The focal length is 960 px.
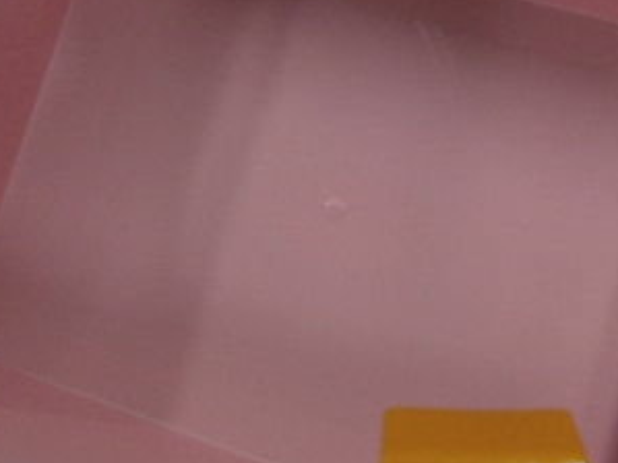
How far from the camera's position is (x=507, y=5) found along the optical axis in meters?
0.400

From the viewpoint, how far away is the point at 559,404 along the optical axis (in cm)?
38.5

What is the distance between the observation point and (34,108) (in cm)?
45.2

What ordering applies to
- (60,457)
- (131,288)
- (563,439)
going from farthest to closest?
(131,288), (60,457), (563,439)

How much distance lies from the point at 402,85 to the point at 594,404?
0.154 m

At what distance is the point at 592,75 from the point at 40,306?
26.3 centimetres

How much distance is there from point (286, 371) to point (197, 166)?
0.320ft

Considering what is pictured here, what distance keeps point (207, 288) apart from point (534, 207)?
5.71 inches

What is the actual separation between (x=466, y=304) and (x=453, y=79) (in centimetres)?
9.6

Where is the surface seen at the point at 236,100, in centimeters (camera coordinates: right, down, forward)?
(-3.2, -5.9, 42.7)

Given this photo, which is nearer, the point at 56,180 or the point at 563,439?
the point at 563,439

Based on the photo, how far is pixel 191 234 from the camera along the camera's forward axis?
42.9 centimetres

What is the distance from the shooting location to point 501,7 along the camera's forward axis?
0.400m

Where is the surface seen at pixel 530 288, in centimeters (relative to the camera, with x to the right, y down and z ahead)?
(9.1, 2.4, 39.1)

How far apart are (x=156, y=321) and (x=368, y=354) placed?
3.75 inches

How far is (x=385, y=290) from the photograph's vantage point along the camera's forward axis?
0.406m

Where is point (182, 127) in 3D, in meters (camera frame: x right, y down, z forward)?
(-0.056, -0.047, 0.433)

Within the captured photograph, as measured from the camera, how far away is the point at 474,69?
0.402m

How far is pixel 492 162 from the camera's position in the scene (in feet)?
1.304

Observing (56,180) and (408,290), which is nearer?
(408,290)

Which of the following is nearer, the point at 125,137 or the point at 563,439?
the point at 563,439

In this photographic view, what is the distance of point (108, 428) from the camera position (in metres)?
0.408

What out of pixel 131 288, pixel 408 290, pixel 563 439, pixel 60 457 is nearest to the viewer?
pixel 563 439
